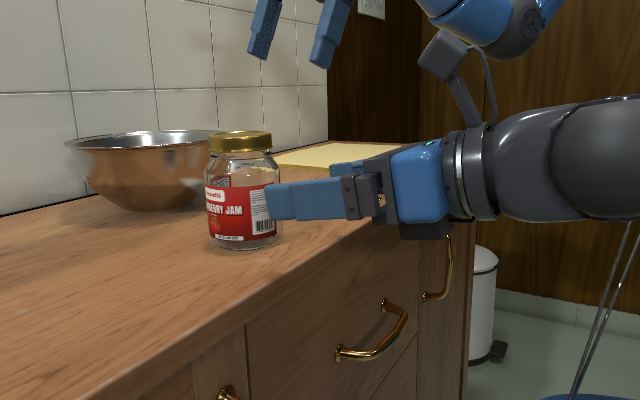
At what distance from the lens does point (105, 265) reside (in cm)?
39.9

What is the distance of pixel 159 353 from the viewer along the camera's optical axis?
26.7 centimetres

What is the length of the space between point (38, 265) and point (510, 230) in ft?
5.826

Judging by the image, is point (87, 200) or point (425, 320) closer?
point (87, 200)

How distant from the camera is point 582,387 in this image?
143.7 centimetres

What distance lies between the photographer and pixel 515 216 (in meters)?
0.301

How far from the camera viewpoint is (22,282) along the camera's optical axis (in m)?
0.368

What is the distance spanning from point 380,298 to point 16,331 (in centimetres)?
41.4

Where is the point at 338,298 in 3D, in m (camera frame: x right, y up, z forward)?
(0.020, -0.107, 0.491)

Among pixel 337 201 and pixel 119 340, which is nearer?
pixel 119 340

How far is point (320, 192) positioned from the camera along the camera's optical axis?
326 millimetres

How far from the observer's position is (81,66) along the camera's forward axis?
64.4 centimetres

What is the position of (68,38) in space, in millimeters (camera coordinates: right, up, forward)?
(-346, 222, 624)

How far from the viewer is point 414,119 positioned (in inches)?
74.30

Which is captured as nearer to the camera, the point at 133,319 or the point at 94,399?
the point at 94,399

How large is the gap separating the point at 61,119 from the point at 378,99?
110.6 cm

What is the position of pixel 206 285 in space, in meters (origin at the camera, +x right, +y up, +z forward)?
(-0.088, -0.067, 0.353)

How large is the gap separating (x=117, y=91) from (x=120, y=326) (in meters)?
0.506

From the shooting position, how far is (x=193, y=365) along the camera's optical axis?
12.17 inches

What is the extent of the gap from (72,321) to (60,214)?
1.050 feet

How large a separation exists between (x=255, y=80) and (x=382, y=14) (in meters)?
0.713

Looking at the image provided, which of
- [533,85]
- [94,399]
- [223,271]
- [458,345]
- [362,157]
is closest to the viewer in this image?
[94,399]

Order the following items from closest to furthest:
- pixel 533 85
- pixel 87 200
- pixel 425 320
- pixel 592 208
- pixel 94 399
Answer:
pixel 94 399 < pixel 592 208 < pixel 87 200 < pixel 425 320 < pixel 533 85
